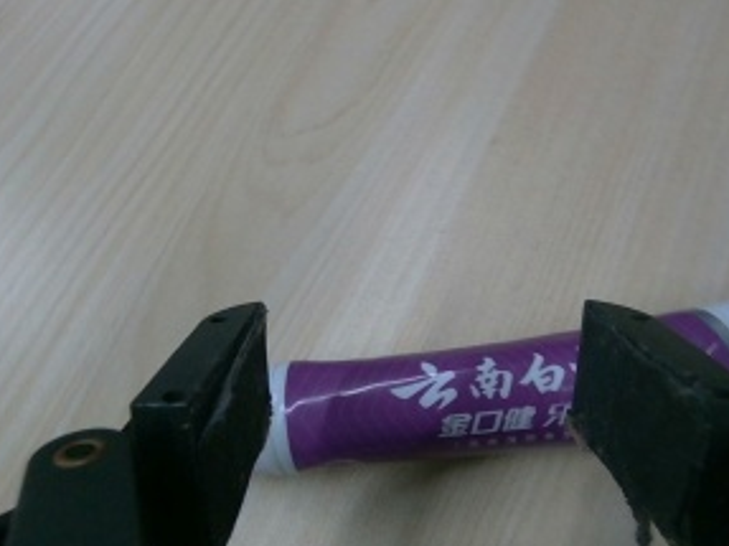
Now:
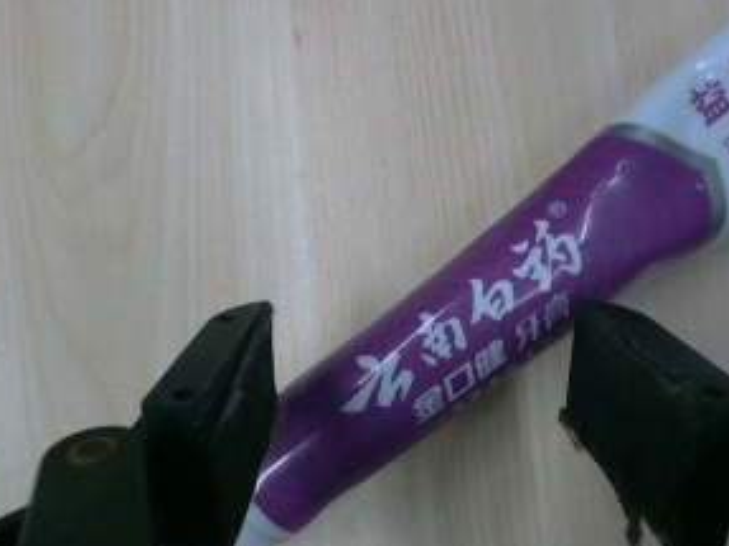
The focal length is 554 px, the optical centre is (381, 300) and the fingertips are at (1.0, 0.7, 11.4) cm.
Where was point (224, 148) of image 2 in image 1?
[398, 185]
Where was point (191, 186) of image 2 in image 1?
[359, 197]
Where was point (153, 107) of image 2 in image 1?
[365, 133]
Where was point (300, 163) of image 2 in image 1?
[447, 224]
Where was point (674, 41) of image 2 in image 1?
out of view
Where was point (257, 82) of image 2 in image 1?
[448, 155]
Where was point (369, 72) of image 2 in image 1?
[532, 190]
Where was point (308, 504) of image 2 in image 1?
[326, 449]
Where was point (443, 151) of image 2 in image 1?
[557, 270]
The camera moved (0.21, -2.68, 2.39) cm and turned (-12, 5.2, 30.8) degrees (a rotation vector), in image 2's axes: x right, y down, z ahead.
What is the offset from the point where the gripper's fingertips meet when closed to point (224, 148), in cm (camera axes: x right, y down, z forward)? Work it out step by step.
Same point in image 1: (398, 185)
Lens distortion: small
With the camera's turn undone = (398, 185) rotated by (12, -5.2, -30.8) degrees = (251, 83)
Disparity in y = 83 - 148 = -65 px
Pixels from centre = 83 - 300 = -217 px
Depth = (focal length * move down - pixels from centre * move ahead) / disparity = (554 * (-2.68) - (-217) * 2.39) / (-65) = (-1484.72 - (-518.63)) / (-65) = -966.09 / (-65) = 14.9 cm
Right of the camera = (x - centre x) * depth / focal length = (224 - 381) * 14.9 / 554 = -4.2 cm
Down from the camera = (y - centre y) * depth / focal length = (148 - 300) * 14.9 / 554 = -4.1 cm
From the fingertips = (right, down, depth) - fingertips = (-4.2, -4.1, 14.9) - (1.0, 0.7, 11.4) = (-5.2, -4.8, 3.5) cm
Between the fingers? no
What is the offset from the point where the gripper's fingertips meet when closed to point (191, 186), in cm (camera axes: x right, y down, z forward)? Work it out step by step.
Same point in image 1: (359, 197)
Lens distortion: small
With the camera's turn undone = (359, 197) rotated by (12, -5.2, -30.8) degrees = (222, 116)
Disparity in y = 116 - 186 = -70 px
Pixels from centre = 116 - 300 = -184 px
Depth = (focal length * move down - pixels from centre * move ahead) / disparity = (554 * (-2.68) - (-184) * 2.39) / (-70) = (-1484.72 - (-439.76)) / (-70) = -1044.96 / (-70) = 14.9 cm
Right of the camera = (x - centre x) * depth / focal length = (191 - 381) * 14.9 / 554 = -5.1 cm
Down from the camera = (y - centre y) * depth / focal length = (186 - 300) * 14.9 / 554 = -3.1 cm
From the fingertips = (right, down, depth) - fingertips = (-5.1, -3.1, 14.9) - (1.0, 0.7, 11.4) = (-6.1, -3.8, 3.5) cm
Between the fingers? no
